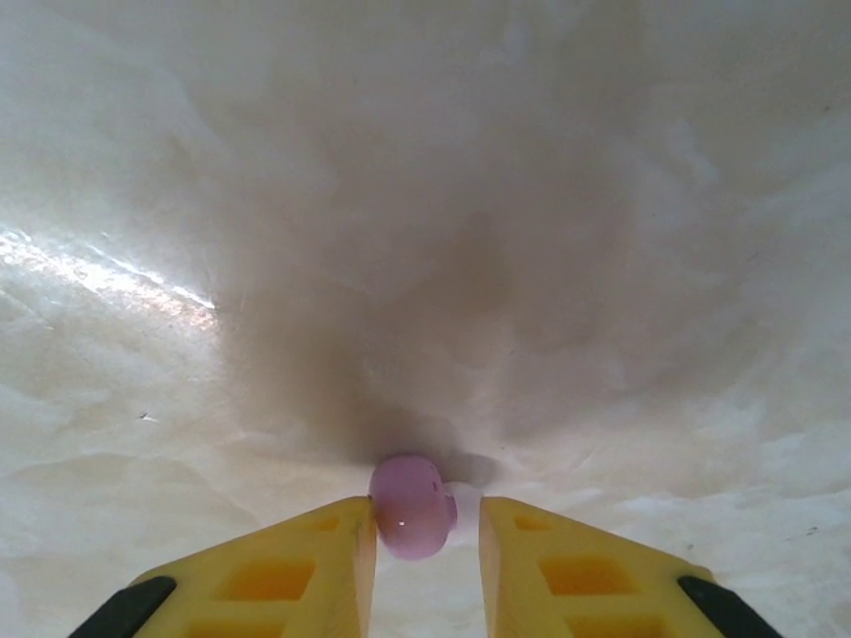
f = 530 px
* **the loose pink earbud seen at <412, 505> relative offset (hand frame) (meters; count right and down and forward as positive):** [-0.003, -0.002, +0.002]
